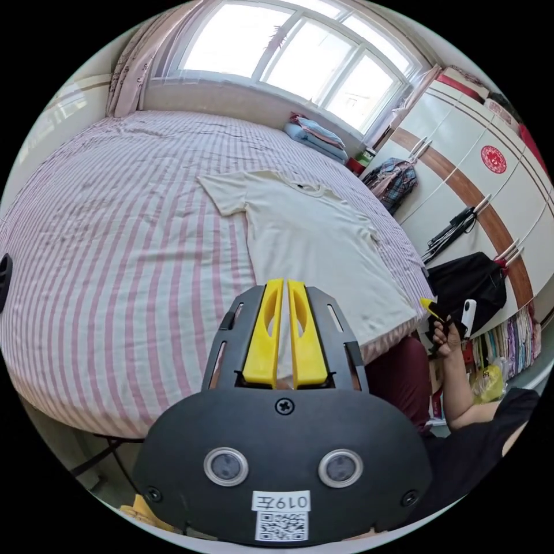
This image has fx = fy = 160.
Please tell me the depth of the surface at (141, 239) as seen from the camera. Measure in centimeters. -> 27.2 cm
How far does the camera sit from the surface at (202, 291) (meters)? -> 0.280 m
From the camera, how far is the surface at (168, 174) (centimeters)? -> 40.3 cm
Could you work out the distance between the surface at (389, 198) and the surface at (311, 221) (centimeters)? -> 175.9 cm
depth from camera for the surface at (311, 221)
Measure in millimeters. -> 532 mm
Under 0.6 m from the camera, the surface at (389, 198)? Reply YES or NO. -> NO
